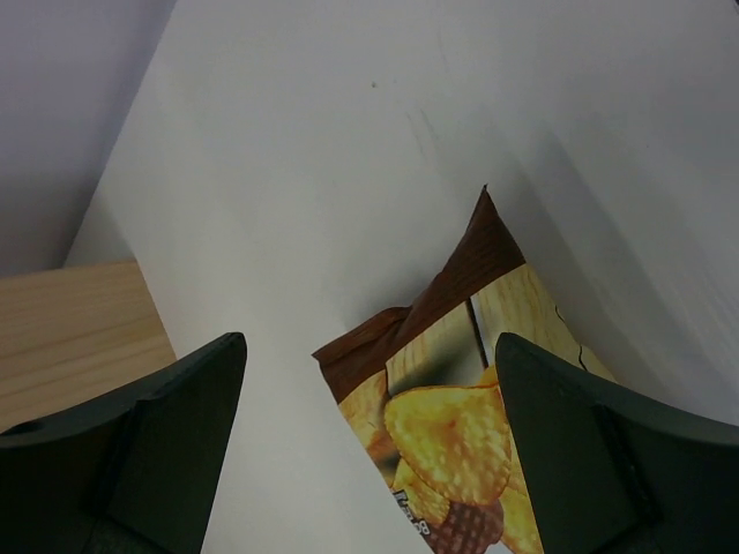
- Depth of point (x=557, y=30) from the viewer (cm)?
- 21.9 centimetres
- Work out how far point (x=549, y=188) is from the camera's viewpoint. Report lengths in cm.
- 23.6 centimetres
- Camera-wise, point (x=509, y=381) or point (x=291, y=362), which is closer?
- Point (x=509, y=381)
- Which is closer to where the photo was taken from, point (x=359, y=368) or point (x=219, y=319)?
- Point (x=359, y=368)
